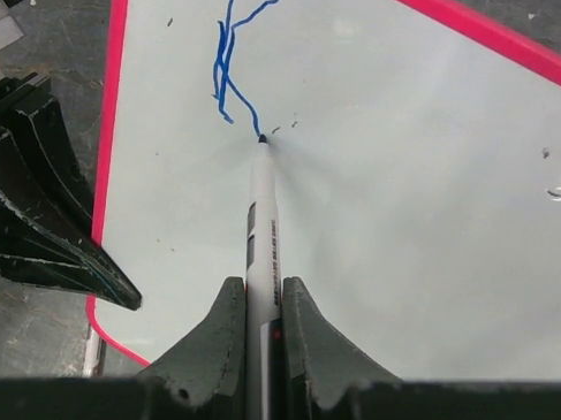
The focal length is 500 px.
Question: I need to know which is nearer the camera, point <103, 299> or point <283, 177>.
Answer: Point <283, 177>.

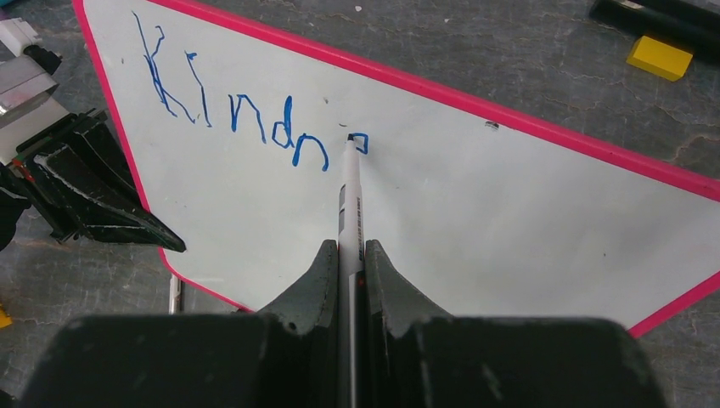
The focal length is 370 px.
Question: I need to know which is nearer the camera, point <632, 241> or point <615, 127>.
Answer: Point <632, 241>.

